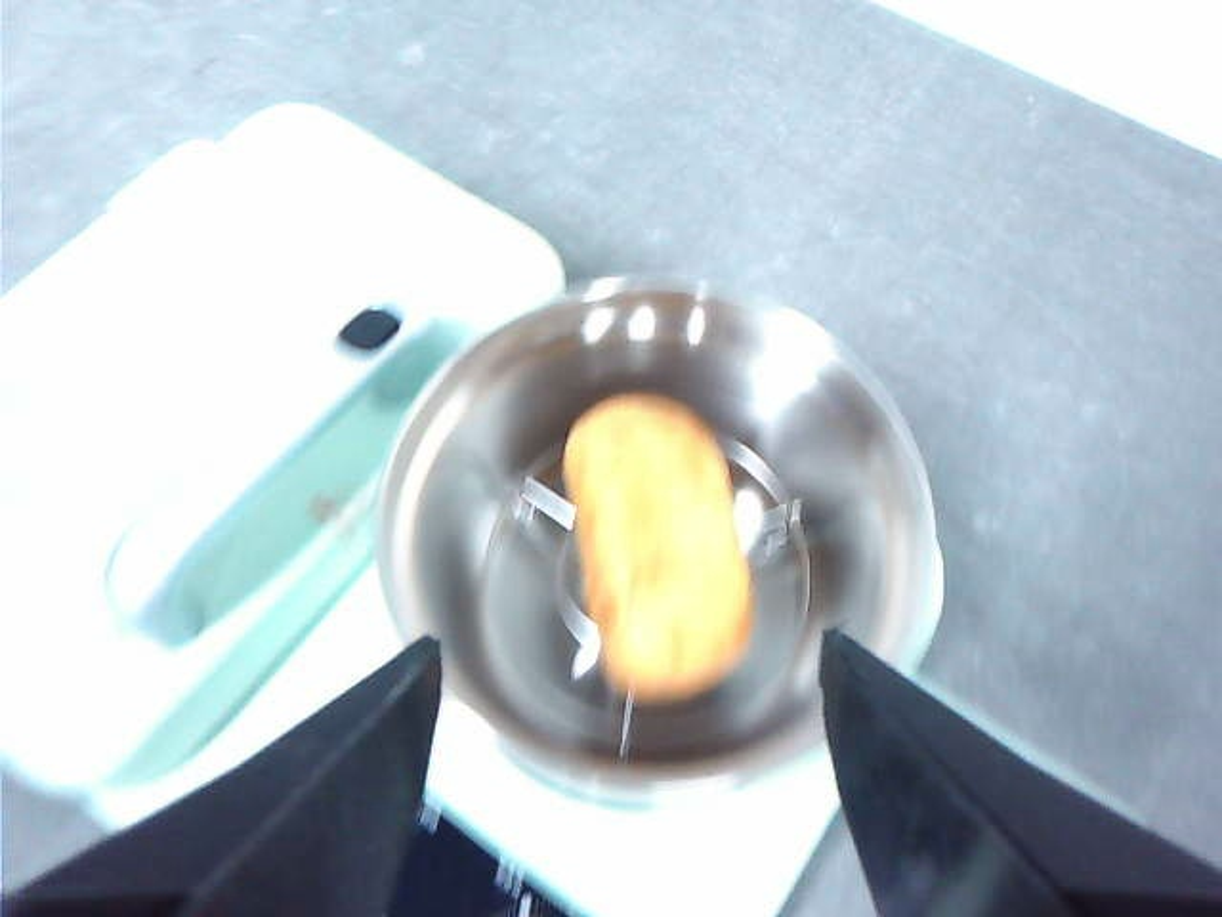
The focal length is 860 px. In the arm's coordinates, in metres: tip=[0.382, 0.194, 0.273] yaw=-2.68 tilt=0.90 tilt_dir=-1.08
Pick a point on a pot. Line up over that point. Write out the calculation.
Pot: pixel (844, 554)
Spot straight below the gripper: (640, 784)
Offset right in the image ≈ 0.063 m
Offset up in the image ≈ 0.073 m
Image right, in the arm's axes = (cos(yaw), sin(yaw)) = (cos(-2.68), sin(-2.68)) = (-0.895, -0.445)
Image up, in the arm's axes = (-sin(yaw), cos(yaw)) = (0.445, -0.895)
Move = offset right × image right + offset up × image up = 0.063 × (-0.895, -0.445) + 0.073 × (0.445, -0.895) = (-0.024, -0.093) m
Goal = tip + move = (0.382, 0.194) + (-0.024, -0.093) = (0.358, 0.101) m
Distance to move = √((-0.024)² + (-0.093)²) = 0.096 m
Lined up to begin with (within 0.02 m)? 0.096 ≥ 0.02, so no
